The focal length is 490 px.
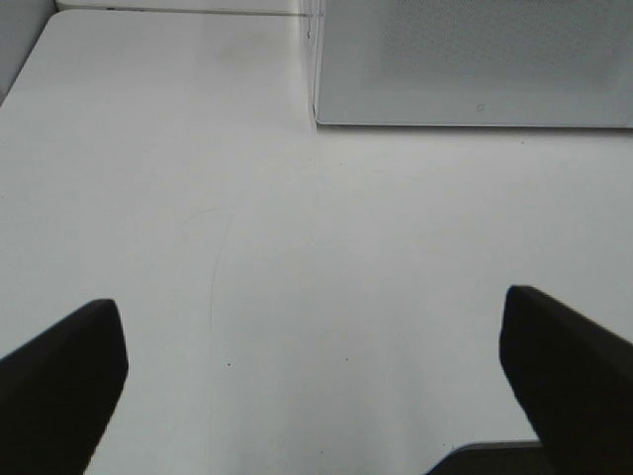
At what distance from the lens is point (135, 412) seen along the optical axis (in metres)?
0.342

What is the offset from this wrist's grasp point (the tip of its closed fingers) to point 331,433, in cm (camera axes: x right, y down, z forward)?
(1.2, 11.7, 21.4)

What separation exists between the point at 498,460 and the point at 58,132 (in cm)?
51.6

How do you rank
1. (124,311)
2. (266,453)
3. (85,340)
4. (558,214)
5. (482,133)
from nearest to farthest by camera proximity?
1. (85,340)
2. (266,453)
3. (124,311)
4. (558,214)
5. (482,133)

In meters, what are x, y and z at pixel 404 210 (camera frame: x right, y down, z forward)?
(0.086, -0.005, 0.468)

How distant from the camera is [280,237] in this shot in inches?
17.56

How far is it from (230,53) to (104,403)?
1.943 feet

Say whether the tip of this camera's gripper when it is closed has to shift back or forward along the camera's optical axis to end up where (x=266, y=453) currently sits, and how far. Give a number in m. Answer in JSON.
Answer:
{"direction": "forward", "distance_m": 0.205}

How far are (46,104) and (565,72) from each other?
0.566m

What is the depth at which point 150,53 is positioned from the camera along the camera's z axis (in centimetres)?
63.8

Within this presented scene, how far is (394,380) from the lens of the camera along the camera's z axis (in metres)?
0.361

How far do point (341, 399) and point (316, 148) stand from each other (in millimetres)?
268

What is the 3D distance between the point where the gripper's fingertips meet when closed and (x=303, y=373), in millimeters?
257

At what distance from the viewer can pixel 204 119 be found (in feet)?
1.817

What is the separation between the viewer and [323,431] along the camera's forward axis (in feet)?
1.101

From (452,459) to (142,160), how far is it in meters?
0.391

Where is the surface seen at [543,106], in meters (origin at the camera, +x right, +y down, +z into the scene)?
(0.248, -0.118, 0.533)

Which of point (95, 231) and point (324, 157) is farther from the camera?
point (324, 157)

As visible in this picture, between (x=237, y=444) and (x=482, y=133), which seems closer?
(x=237, y=444)

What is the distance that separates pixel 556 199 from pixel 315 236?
24.2 centimetres

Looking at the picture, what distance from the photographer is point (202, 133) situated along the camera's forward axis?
538mm

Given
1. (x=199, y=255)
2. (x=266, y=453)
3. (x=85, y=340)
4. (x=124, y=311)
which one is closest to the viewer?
(x=85, y=340)

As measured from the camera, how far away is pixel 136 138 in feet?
1.741

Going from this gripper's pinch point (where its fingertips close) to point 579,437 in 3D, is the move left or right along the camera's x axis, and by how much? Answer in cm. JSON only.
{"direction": "right", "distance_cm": 5.0}

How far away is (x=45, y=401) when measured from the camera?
8.9 centimetres

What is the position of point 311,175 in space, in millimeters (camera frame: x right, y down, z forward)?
(-4, -41, 498)

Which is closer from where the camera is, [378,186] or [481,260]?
[481,260]
